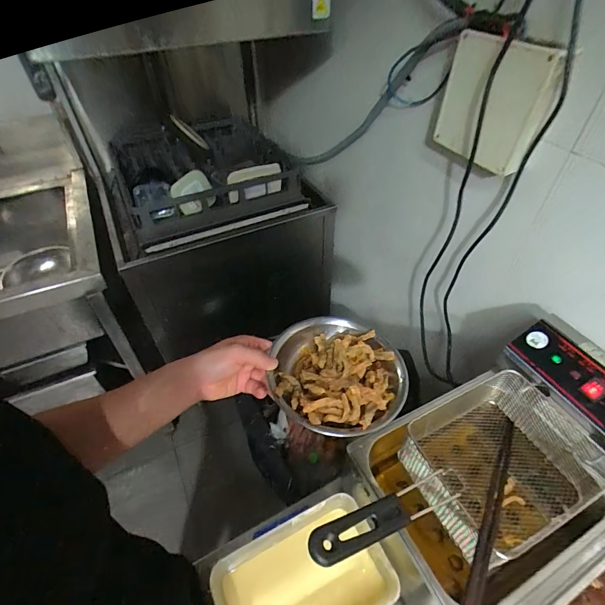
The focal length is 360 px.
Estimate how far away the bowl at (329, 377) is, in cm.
45.5
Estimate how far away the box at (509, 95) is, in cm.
61.7
